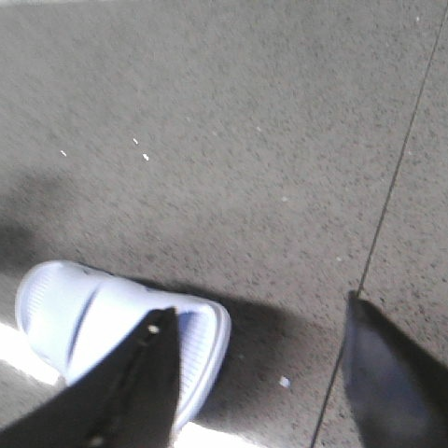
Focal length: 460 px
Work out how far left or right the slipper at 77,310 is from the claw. left 5.9 in
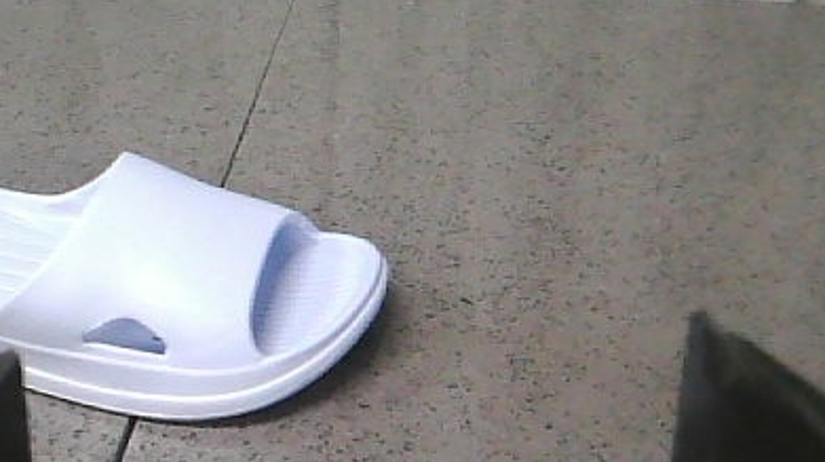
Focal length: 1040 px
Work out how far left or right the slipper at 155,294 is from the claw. left 2.8 in
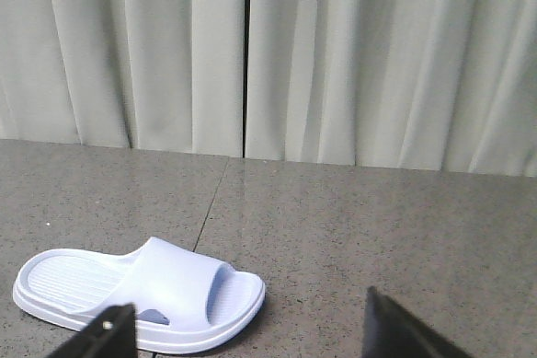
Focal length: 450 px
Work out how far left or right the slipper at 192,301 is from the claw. left 1.8 in
